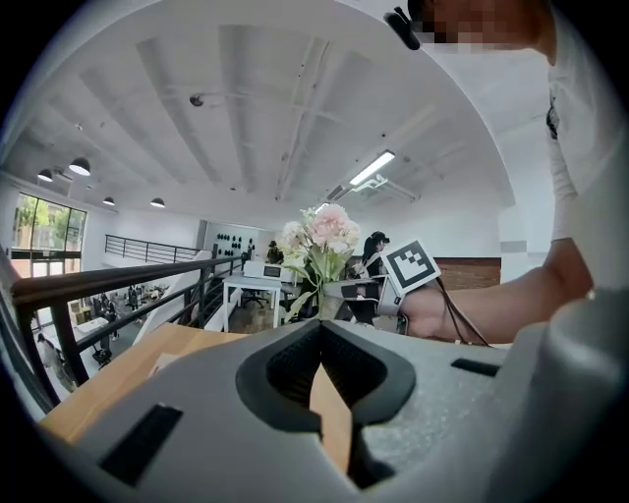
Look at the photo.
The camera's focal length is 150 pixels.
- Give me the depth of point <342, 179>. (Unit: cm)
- Around 384.0 cm
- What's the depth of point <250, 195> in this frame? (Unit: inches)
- Around 218.7 in
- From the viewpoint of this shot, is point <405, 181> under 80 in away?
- No
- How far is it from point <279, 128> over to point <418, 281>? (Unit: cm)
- Around 338.6 cm
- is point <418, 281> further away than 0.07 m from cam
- Yes
